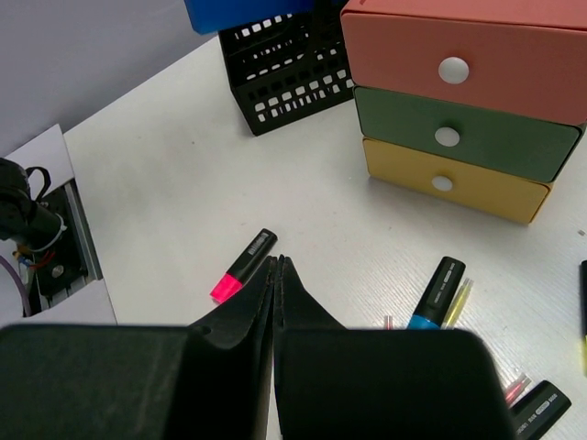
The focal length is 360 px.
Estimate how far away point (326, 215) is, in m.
0.450
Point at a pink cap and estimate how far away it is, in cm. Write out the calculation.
Location: (229, 284)
Edges: (217, 300), (235, 278)
Apparent size = sqrt((235 - 217)^2 + (300 - 278)^2) = 28 px
True size ≈ 3.4 cm
Depth = focal length * true size / apparent size = 360 * 3.4 / 28 = 43.7 cm
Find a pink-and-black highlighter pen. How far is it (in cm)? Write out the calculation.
Location: (243, 268)
Edges: (216, 301), (273, 232)
Apparent size = sqrt((273 - 216)^2 + (301 - 232)^2) = 89 px
True size ≈ 10.6 cm
Depth = focal length * true size / apparent size = 360 * 10.6 / 89 = 42.9 cm
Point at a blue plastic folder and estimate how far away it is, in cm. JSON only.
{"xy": [211, 16], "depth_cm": 42.1}
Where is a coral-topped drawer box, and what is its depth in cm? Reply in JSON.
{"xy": [502, 55], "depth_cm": 24.0}
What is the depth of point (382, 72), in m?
0.307
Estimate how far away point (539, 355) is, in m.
0.316
